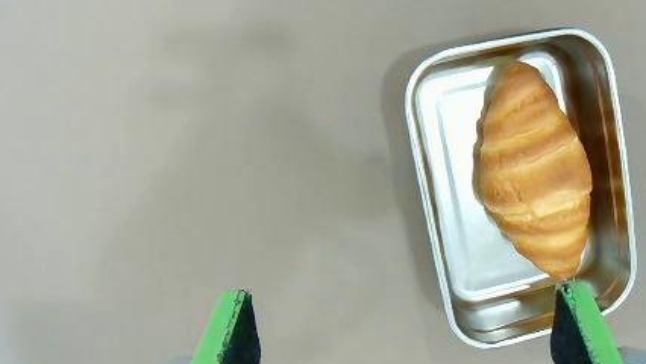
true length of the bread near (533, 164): 12.4 centimetres
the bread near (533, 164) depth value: 32.1 centimetres
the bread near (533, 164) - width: 7.0 centimetres
